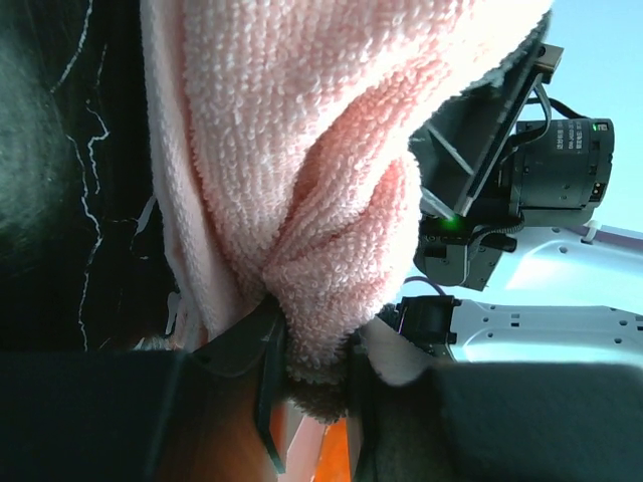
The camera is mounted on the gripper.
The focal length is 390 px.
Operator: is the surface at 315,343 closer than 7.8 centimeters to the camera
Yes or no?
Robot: no
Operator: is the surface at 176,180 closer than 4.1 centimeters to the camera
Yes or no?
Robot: no
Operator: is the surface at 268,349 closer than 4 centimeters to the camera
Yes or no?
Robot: no
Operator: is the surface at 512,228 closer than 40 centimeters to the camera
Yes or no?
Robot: yes
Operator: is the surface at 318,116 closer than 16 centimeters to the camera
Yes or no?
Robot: yes
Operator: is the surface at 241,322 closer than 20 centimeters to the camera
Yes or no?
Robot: yes
